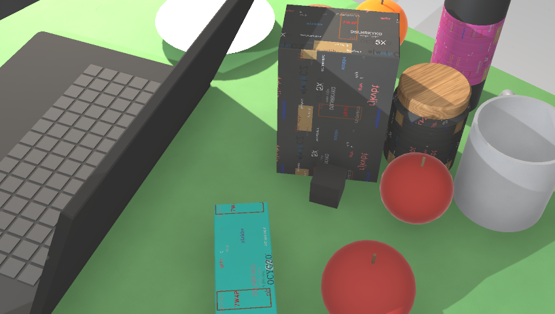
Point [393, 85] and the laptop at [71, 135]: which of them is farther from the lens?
laptop at [71, 135]

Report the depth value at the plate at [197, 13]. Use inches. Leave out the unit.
32.1

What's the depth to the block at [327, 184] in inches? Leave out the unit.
23.5

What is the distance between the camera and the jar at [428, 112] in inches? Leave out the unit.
22.6

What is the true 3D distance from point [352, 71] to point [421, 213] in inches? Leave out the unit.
5.4

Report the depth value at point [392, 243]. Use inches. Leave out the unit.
23.1

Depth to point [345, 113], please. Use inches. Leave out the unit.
22.6

